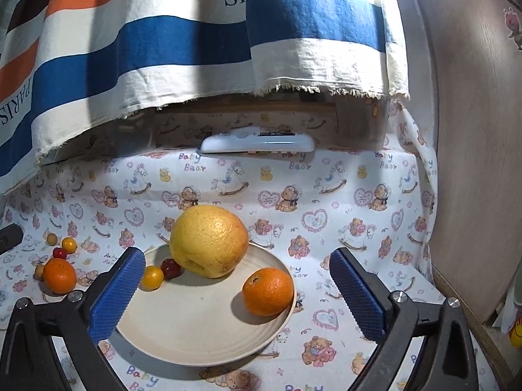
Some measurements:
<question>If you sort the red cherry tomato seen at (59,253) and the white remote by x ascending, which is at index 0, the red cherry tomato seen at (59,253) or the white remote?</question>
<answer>The red cherry tomato</answer>
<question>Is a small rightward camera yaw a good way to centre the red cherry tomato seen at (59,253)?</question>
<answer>No</answer>
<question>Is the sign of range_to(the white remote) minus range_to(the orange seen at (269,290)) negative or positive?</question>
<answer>Positive</answer>
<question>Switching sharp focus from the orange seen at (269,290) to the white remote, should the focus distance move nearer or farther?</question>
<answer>Farther</answer>
